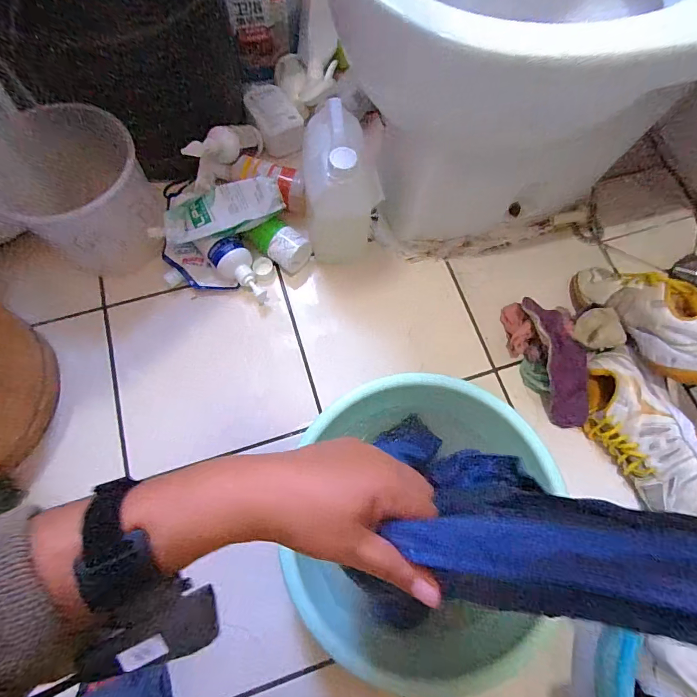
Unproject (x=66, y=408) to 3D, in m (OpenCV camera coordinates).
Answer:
(-0.451, 0.096, 0.617)

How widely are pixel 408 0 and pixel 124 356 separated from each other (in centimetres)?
61.5

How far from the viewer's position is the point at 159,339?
653 millimetres

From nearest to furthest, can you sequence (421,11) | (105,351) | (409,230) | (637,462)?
1. (421,11)
2. (637,462)
3. (105,351)
4. (409,230)

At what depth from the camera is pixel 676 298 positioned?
0.596 meters

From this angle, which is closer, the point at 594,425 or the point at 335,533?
the point at 335,533

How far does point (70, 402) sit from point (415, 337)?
1.936ft

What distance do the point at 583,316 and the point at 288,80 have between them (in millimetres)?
741

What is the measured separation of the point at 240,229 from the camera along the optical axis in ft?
2.087

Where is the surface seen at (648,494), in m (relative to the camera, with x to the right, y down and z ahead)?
(0.449, 0.219, 0.578)

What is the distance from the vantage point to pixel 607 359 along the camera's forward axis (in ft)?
1.983

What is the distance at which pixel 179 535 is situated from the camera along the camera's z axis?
21.9 cm

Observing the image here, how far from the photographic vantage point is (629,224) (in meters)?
0.797

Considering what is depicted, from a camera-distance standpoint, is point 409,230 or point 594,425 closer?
point 594,425

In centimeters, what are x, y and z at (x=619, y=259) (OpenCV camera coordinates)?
(53.7, -17.7, 76.5)

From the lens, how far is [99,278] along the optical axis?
2.249ft

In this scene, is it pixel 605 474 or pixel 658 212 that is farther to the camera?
pixel 658 212

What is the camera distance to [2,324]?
19.70 inches

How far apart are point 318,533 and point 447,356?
1.690 ft

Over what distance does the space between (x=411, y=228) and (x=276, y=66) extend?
461 mm

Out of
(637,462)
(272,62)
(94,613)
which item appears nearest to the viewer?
(94,613)

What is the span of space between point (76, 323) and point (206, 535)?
1.918 ft

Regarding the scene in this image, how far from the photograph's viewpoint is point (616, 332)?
1.911 feet
